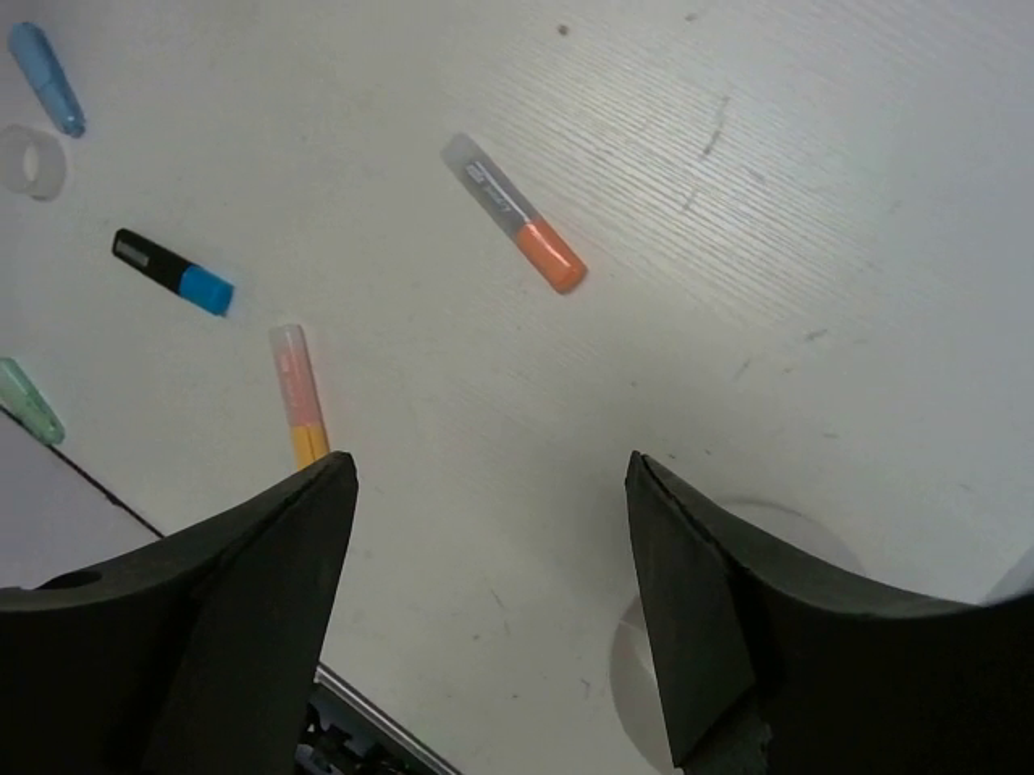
1. Checking: how far is the cup located at (638, 680) from my camera right now?
[1] 14 cm
[2] 9 cm
[3] 38 cm
[4] 23 cm
3
2. Length of the orange-capped marker located at (517, 215)?
[1] 12 cm
[2] 6 cm
1
3. Does the orange-capped marker located at (517, 215) fit in 4 cm of space side to side?
[1] Yes
[2] No
1
4. What distance is the orange-capped marker located at (517, 215) from the camera at?
[1] 18 cm
[2] 39 cm
[3] 84 cm
2
